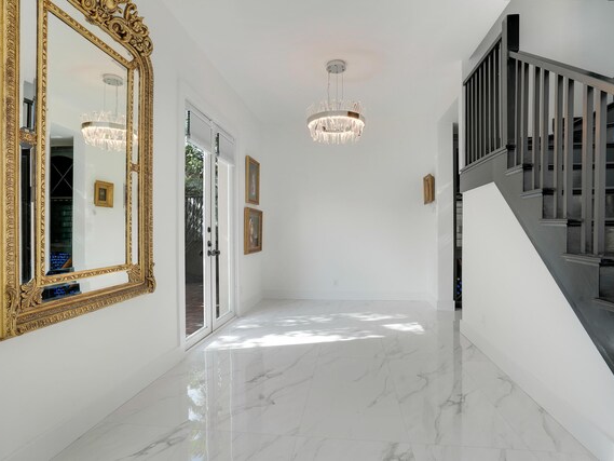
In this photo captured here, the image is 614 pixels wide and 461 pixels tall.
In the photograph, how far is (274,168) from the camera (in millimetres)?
6390

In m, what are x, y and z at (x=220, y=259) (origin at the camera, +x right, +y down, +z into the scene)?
(-1.13, 0.38, 4.68)

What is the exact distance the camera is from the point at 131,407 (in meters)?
2.48

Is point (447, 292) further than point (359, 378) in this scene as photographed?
Yes

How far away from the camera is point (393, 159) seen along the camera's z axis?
6.12 meters

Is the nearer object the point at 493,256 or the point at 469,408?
the point at 469,408

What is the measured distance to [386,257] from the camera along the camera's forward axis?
6.15 meters

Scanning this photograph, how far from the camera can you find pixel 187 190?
388 cm

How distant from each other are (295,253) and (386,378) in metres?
3.61

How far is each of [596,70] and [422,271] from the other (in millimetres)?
3638

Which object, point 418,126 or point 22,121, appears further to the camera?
point 418,126

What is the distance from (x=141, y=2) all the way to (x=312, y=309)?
4.28 m

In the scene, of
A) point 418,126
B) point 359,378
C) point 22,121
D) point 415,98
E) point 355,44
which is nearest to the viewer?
point 22,121

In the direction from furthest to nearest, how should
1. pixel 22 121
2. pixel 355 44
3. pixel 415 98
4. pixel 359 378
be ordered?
pixel 415 98
pixel 355 44
pixel 359 378
pixel 22 121

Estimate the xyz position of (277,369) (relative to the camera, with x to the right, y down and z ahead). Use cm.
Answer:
(-26, 123, 315)

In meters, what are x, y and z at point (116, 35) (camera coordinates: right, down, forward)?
(-1.29, -1.32, 2.43)

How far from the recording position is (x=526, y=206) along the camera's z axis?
2322 mm

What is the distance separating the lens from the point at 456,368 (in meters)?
3.12

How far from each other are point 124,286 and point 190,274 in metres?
1.23

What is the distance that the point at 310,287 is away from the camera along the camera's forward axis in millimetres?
6328

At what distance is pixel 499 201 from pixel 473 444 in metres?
1.95

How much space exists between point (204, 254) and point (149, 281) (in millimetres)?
1419

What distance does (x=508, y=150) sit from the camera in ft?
8.63
